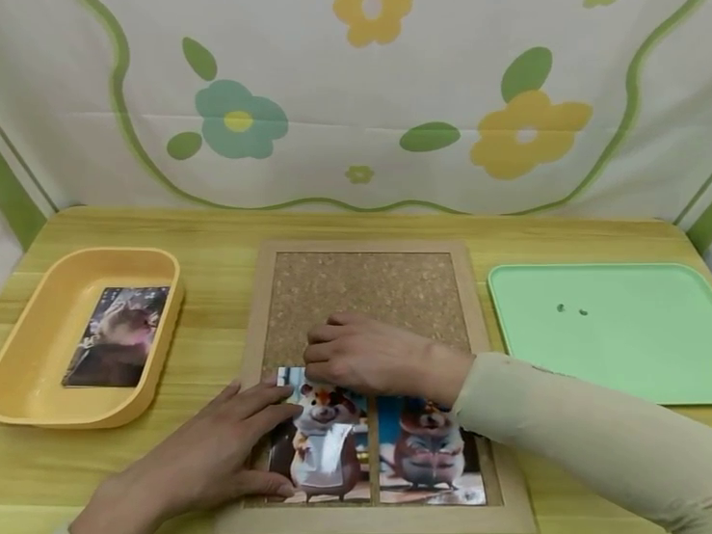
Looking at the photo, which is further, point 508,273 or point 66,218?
point 66,218

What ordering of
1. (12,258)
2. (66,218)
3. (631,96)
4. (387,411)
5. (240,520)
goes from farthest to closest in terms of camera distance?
(66,218) → (12,258) → (631,96) → (387,411) → (240,520)

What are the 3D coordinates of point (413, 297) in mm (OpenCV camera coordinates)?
(78, 46, 601)

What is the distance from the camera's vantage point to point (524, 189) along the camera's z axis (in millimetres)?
671

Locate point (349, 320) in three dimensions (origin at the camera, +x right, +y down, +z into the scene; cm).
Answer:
(-0.7, 6.4, 48.6)

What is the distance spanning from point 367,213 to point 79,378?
18.06 inches

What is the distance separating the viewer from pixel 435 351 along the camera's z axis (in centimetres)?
43.0

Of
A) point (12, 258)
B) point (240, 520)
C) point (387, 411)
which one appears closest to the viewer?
point (240, 520)

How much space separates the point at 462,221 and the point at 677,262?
0.318m

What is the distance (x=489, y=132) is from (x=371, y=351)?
35.8cm

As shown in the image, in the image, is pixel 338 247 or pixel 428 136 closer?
pixel 428 136

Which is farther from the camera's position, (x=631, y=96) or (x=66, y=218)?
(x=66, y=218)

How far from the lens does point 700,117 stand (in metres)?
0.588

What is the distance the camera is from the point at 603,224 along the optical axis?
71.6cm

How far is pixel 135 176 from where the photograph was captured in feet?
2.196

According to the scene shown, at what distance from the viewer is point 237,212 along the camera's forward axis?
70.4 cm

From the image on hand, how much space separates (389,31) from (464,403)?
0.425 metres

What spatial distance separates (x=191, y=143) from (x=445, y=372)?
1.539ft

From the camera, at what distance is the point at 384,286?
61.1 centimetres

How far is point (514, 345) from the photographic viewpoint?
0.573 meters

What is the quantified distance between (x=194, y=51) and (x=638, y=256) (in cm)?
68.3

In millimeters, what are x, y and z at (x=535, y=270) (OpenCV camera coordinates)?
(258, 5, 647)

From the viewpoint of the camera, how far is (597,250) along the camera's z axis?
0.678 m
